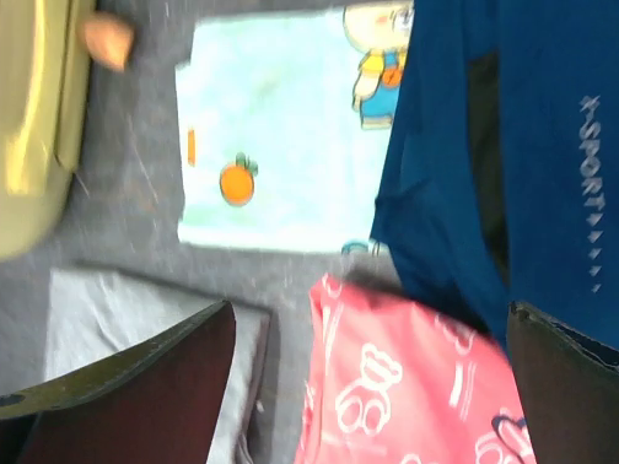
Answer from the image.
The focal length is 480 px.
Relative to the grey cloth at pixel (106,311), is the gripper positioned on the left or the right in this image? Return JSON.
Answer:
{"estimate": "right"}
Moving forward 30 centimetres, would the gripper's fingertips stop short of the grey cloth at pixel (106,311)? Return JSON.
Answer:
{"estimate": false}
